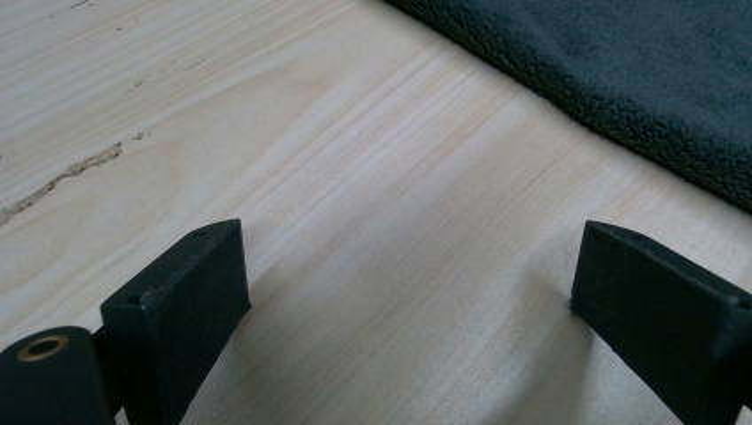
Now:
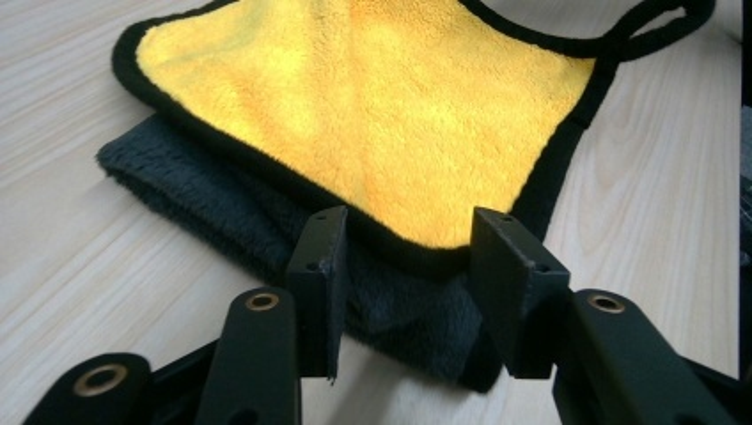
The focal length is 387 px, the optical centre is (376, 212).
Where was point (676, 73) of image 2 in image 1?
out of view
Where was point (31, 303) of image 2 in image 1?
[358, 108]
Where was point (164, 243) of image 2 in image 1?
[463, 76]
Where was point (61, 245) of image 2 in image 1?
[375, 67]
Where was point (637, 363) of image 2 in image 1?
on the gripper
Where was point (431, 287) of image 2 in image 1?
out of view
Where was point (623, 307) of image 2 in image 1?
on the gripper
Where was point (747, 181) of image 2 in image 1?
out of view
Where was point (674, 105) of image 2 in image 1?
out of view
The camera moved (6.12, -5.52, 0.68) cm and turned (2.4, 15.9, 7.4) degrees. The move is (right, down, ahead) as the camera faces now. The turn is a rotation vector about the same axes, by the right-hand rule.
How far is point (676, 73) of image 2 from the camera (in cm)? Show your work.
In image 1: out of view, so can't triangulate
Depth ≈ 25.7 cm
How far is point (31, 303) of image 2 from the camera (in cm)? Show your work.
In image 1: (358, 108)
Lens distortion: small
Corrected for the turn = (358, 108) rotated by (-2.4, -15.9, -7.4) degrees = (234, 130)
Shift in x = 234 - 31 = 203 px
Pixels from centre = 234 - 376 = -142 px
Depth = (focal length * move right - pixels from centre * move ahead) / shift = (387 * 6.12 - (-142) * 0.68) / 203 = (2368.44 - (-96.56)) / 203 = 2465 / 203 = 12.1 cm
